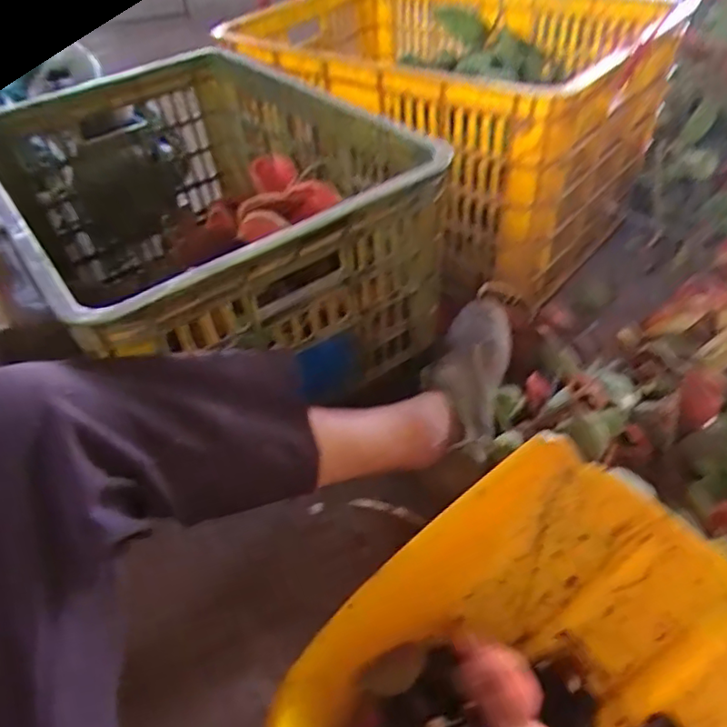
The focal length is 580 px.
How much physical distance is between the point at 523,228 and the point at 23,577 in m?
0.67

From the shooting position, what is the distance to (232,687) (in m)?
0.52

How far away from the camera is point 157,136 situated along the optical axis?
0.94 meters

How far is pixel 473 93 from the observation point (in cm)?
71.4

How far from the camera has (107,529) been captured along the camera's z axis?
0.37 m

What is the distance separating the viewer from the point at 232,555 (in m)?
0.62

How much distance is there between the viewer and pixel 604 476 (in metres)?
0.51

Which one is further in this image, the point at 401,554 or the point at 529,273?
the point at 529,273

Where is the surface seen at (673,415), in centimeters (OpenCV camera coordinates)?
(31.9, 5.5, 60.1)

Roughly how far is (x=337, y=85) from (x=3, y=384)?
0.63 metres

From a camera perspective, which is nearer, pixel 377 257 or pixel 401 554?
pixel 401 554

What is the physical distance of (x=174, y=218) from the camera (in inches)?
34.66

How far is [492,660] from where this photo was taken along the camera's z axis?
1.188 feet

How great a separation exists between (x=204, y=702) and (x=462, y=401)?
0.40m

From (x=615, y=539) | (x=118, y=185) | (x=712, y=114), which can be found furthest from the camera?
(x=712, y=114)

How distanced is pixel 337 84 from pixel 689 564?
0.72 metres

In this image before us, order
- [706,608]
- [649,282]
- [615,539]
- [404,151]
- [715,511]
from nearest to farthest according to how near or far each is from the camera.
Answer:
[706,608]
[615,539]
[715,511]
[404,151]
[649,282]

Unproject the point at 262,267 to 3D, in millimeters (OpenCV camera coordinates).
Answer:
(-88, -83, 503)

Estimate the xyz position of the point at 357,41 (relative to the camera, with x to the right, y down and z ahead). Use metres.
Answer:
(-0.013, -0.631, 1.167)

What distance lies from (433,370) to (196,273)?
294mm

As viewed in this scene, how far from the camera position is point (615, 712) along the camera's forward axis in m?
0.43

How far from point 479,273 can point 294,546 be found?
0.48 meters

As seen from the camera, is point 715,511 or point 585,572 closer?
point 585,572
